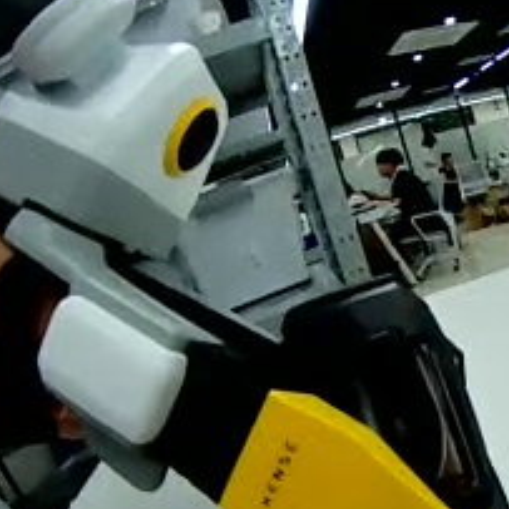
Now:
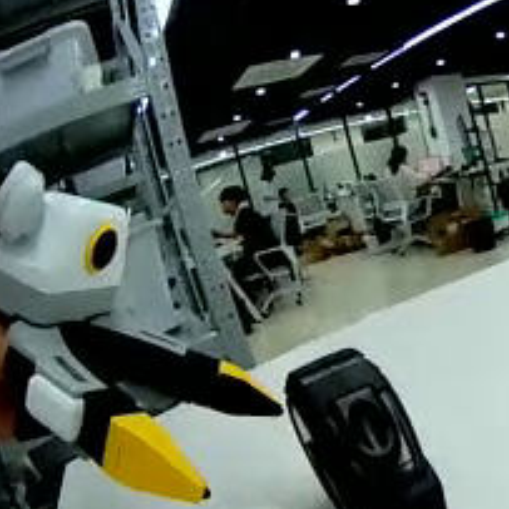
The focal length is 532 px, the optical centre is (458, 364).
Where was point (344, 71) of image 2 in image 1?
[502, 39]
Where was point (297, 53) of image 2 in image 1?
[452, 20]
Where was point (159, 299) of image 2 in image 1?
[288, 250]
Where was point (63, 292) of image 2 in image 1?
moved
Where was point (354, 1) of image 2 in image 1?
out of view
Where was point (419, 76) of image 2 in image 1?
out of view
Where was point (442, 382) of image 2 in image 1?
out of view
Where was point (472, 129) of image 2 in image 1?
out of view
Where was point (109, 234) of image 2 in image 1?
moved
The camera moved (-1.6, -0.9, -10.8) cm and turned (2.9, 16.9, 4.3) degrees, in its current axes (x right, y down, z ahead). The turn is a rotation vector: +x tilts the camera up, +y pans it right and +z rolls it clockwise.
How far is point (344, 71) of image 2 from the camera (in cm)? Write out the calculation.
Same point in image 1: (502, 39)
Lens distortion: too large to triangulate
Depth by eye ≈ 513.7 cm
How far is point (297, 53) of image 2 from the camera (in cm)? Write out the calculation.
Same point in image 1: (452, 20)
Lens distortion: too large to triangulate
Depth by eye ≈ 464.5 cm
